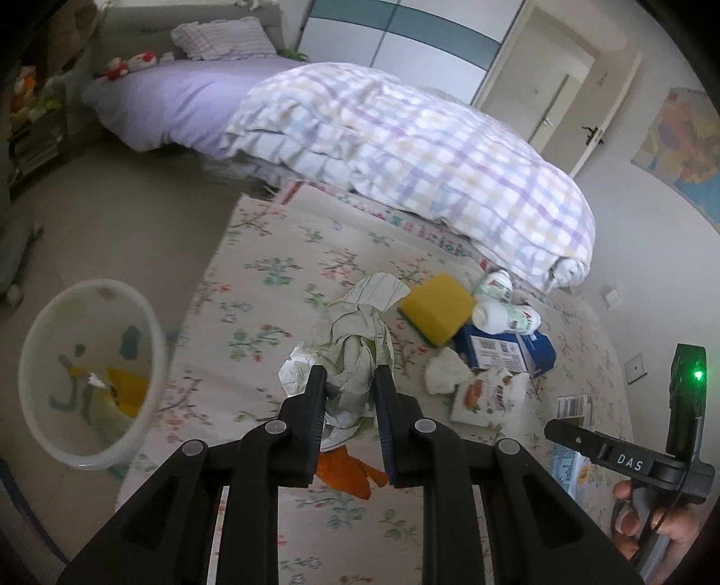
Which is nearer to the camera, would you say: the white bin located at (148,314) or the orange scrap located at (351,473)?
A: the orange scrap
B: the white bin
A
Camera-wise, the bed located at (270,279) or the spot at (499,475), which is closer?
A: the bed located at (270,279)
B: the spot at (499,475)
B
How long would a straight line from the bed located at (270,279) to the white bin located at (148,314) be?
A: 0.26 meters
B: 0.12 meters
B
